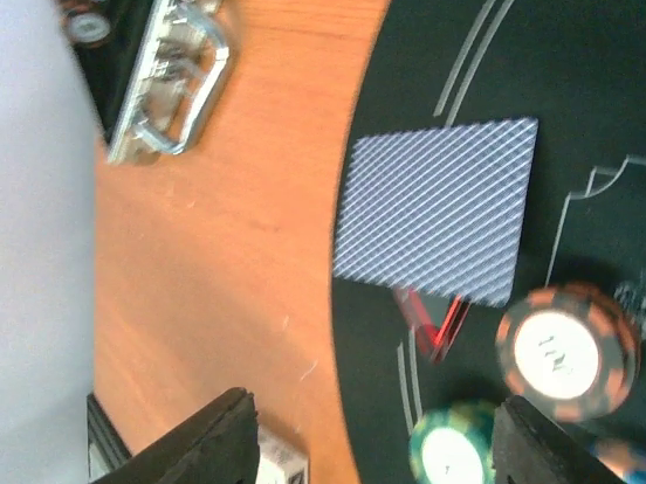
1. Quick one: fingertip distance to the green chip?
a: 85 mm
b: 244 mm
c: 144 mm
a
